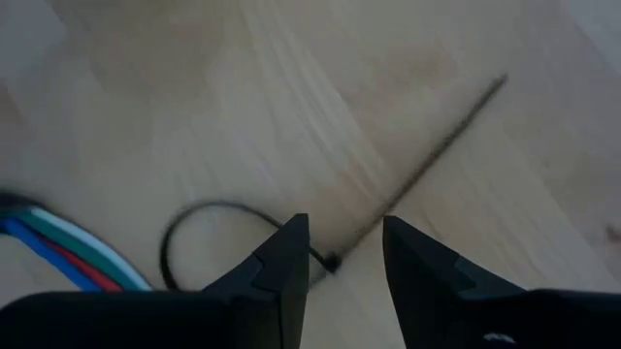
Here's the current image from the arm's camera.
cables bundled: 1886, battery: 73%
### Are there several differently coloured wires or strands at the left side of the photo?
Yes, there are

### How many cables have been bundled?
1886 cables

### If the gripper were to line up with the ziptie seen at column 449, row 141, would it shift left or right?
right

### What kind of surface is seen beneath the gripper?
It is a light surface with a wood-grain look.

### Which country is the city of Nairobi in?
Kenya

### For a straight-on approach to the spot seen at column 334, row 261, what lateral and vertical repositioning does the gripper need first? (Unit: inches)
left 0.0 inches, then down 1.1 inches

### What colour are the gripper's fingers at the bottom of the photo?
Black

